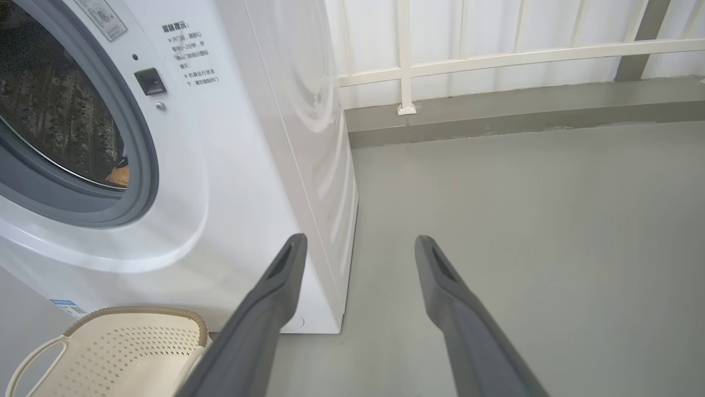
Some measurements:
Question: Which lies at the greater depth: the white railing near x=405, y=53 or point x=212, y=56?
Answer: The white railing near x=405, y=53, I'd say.

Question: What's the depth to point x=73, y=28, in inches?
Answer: That's 8.6 in.

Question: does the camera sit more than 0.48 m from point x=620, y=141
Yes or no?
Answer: yes

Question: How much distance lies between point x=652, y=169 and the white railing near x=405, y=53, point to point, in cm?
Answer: Somewhere around 70.7 cm.

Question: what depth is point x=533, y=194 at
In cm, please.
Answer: 63.2 cm.

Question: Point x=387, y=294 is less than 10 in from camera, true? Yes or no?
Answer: no

